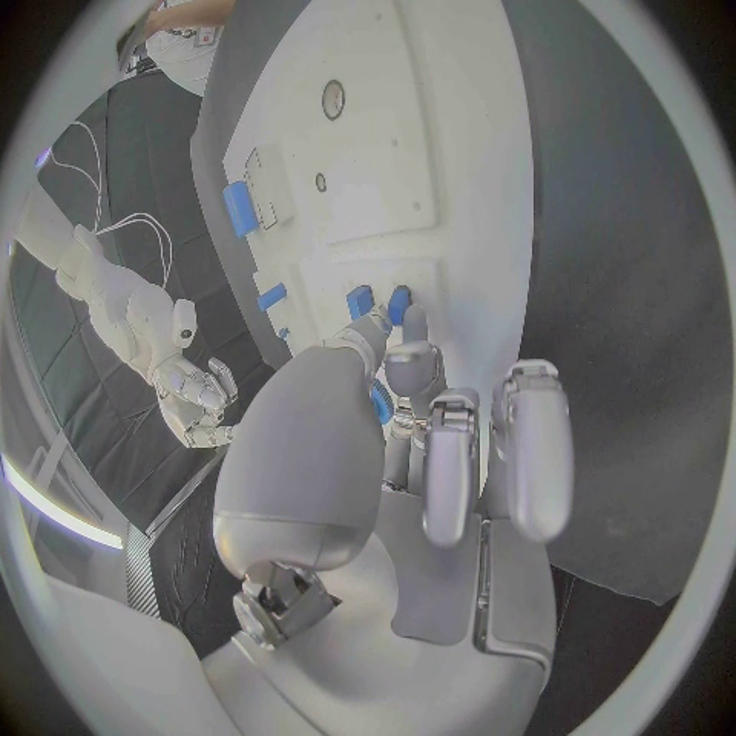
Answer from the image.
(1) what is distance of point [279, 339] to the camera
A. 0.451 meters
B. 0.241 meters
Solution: A
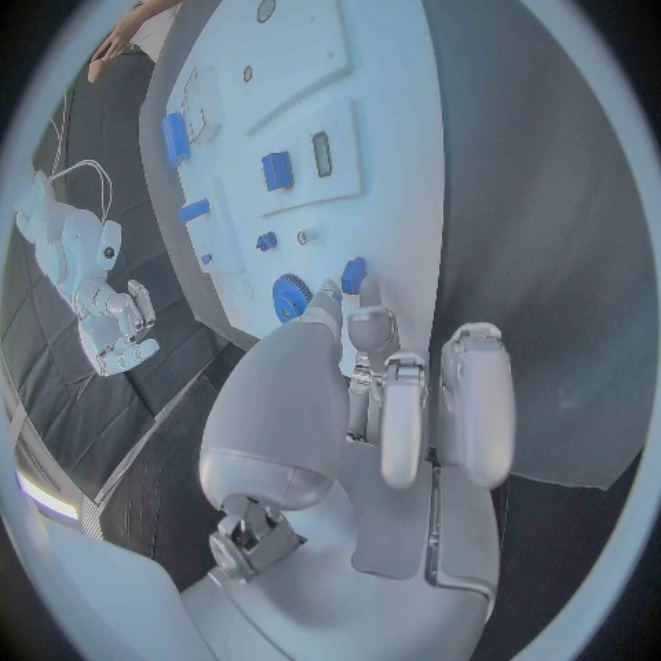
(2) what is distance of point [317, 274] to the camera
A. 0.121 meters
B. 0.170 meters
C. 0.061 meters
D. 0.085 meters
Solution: B
